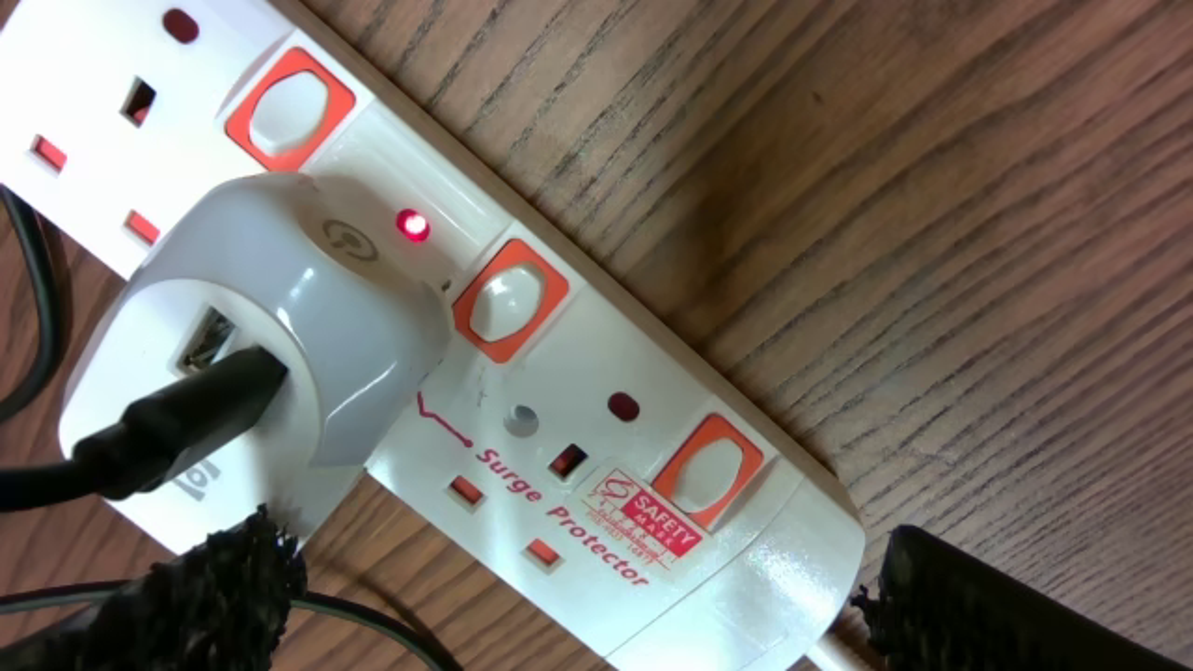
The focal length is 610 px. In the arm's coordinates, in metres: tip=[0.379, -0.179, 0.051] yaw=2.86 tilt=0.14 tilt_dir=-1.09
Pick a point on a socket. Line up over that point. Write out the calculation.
Socket: at (616, 465)
Going straight down, the gripper lands at: (606, 455)
Gap right in the image: about 0.002 m
Gap up in the image: about -0.001 m
Image right, in the arm's axes = (cos(yaw), sin(yaw)) = (cos(2.86), sin(2.86)) = (-0.961, 0.278)
Image up, in the arm's axes = (-sin(yaw), cos(yaw)) = (-0.278, -0.961)
Move = gap right * image right + gap up * image up = 0.002 * (-0.961, 0.278) + (-0.001) * (-0.278, -0.961) = (-0.002, 0.002) m
New position = tip + move = (0.379, -0.179) + (-0.002, 0.002) = (0.377, -0.177) m
Length of the move = sqrt((-0.002)^2 + 0.002^2) = 0.003 m
Lined up to begin with (within 0.02 m)? 0.003 < 0.02, so yes
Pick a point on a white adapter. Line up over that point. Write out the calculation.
White adapter: at (340, 308)
Going straight down, the gripper lands at: (606, 455)
Gap right in the image: about -0.036 m
Gap up in the image: about 0.039 m
Image right, in the arm's axes = (cos(yaw), sin(yaw)) = (cos(2.86), sin(2.86)) = (-0.961, 0.278)
Image up, in the arm's axes = (-sin(yaw), cos(yaw)) = (-0.278, -0.961)
Move = gap right * image right + gap up * image up = -0.036 * (-0.961, 0.278) + 0.039 * (-0.278, -0.961) = (0.024, -0.047) m
New position = tip + move = (0.379, -0.179) + (0.024, -0.047) = (0.403, -0.226) m
Length of the move = sqrt(0.024^2 + (-0.047)^2) = 0.053 m
Lined up to begin with (within 0.02 m)? 0.053 >= 0.02, so no
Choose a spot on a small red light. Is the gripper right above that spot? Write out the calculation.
Small red light: at (412, 228)
Going straight down, the gripper lands at: (606, 455)
Gap right in the image: about -0.037 m
Gap up in the image: about 0.045 m
Image right, in the arm's axes = (cos(yaw), sin(yaw)) = (cos(2.86), sin(2.86)) = (-0.961, 0.278)
Image up, in the arm's axes = (-sin(yaw), cos(yaw)) = (-0.278, -0.961)
Move = gap right * image right + gap up * image up = -0.037 * (-0.961, 0.278) + 0.045 * (-0.278, -0.961) = (0.023, -0.054) m
New position = tip + move = (0.379, -0.179) + (0.023, -0.054) = (0.402, -0.233) m
Length of the move = sqrt(0.023^2 + (-0.054)^2) = 0.059 m
Lined up (within 0.02 m)? 0.059 >= 0.02, so no
